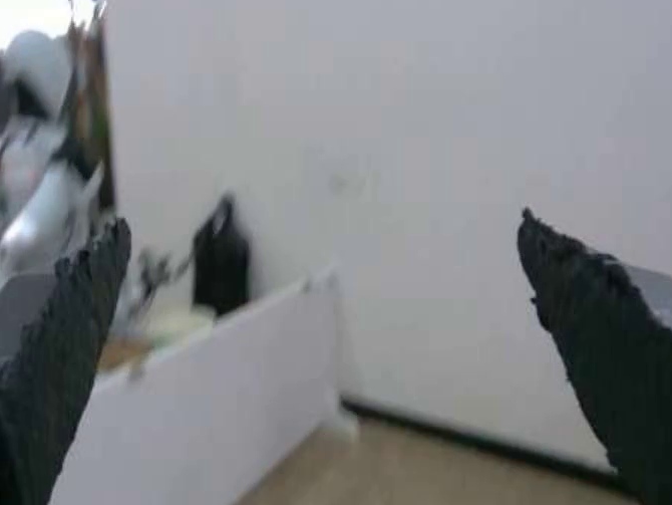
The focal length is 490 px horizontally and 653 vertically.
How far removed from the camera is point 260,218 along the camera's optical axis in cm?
185.5

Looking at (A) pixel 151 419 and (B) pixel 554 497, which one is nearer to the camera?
(A) pixel 151 419

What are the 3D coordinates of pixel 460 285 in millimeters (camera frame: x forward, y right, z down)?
(1555, 383, 77)

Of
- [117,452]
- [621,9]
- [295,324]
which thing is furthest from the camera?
[295,324]

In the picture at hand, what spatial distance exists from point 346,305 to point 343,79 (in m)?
0.584

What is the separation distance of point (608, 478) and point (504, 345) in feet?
1.242

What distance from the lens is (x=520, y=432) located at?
1535mm

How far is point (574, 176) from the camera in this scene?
1.382 metres

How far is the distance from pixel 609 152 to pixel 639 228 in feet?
0.543

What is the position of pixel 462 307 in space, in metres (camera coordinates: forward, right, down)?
(1.562, 0.391, 0.129)

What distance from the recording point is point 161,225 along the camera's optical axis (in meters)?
2.096

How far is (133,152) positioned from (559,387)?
1.802m

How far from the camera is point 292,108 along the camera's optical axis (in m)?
1.735

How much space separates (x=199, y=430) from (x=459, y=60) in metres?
1.080

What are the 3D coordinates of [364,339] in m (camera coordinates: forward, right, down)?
(1.722, 0.097, 0.229)

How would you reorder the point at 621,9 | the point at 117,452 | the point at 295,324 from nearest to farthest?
the point at 117,452
the point at 621,9
the point at 295,324

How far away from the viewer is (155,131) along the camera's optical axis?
204.7 cm

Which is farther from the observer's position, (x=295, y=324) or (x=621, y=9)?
(x=295, y=324)

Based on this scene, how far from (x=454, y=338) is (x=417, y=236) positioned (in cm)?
26.8

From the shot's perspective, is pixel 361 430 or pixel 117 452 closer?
pixel 117 452

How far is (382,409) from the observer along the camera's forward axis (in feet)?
5.696

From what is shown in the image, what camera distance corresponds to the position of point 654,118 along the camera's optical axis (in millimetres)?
1289

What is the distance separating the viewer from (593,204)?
1.372 m
